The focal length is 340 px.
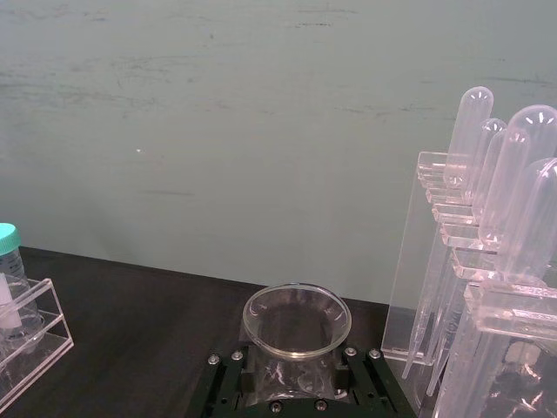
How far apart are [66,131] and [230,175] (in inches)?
13.97

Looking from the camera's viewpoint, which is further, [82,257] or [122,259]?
[122,259]

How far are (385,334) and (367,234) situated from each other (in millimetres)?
345

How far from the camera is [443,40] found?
0.473 metres

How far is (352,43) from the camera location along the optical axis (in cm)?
49.7

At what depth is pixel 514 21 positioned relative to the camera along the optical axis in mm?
448

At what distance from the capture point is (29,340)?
279 mm

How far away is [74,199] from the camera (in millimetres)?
768

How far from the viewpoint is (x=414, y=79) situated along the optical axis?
500 mm

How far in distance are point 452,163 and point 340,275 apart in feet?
1.758

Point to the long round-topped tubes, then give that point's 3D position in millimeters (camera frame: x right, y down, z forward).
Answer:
[508, 182], at (77, -9, 113)

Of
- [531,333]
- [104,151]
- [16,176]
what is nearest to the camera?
[531,333]

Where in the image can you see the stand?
(426,260)

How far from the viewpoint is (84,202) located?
76.4 centimetres

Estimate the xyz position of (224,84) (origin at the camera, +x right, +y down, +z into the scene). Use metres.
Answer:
(-0.086, -0.210, 0.570)

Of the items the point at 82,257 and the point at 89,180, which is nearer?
the point at 82,257

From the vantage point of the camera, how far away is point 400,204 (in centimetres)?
59.1

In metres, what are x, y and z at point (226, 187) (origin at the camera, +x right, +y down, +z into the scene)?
(-0.097, -0.043, 0.663)

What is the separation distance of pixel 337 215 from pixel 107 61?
0.495 meters
